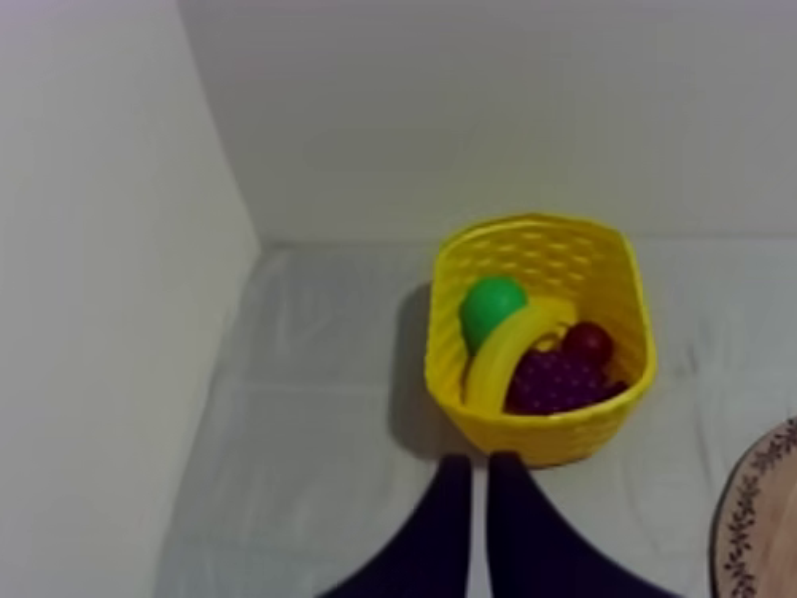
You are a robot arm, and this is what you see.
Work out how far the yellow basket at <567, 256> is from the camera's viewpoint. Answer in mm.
In camera coordinates, the yellow basket at <567, 256> has a depth of 651 millimeters.
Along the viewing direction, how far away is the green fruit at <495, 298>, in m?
Looking through the camera, the green fruit at <495, 298> is about 0.612 meters away.
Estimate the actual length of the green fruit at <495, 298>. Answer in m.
At full length, the green fruit at <495, 298> measures close to 0.072 meters.
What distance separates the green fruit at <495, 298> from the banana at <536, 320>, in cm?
The segment joining the green fruit at <495, 298> and the banana at <536, 320> has a length of 4.9 centimeters.
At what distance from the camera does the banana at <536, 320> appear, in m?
Looking through the camera, the banana at <536, 320> is about 0.592 meters away.
